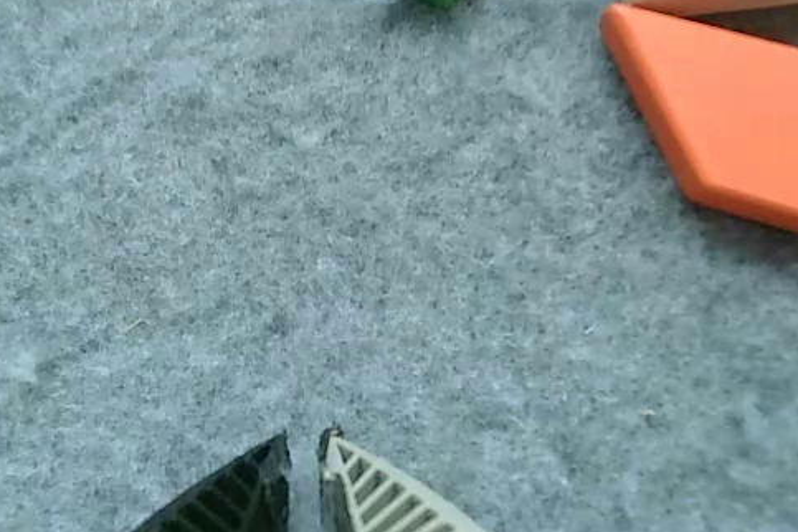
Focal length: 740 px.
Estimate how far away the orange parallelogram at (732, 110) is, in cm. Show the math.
Physical span ≈ 2.6 cm
Edges: (707, 206), (752, 37)
Apparent span = √((752 − 707)² + (206 − 37)²) = 175 px
Depth = focal length × physical span / apparent span = 740 × 2.6 / 175 = 11.0 cm
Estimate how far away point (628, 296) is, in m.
0.123
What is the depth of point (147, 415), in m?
0.137
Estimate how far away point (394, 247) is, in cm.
13.1
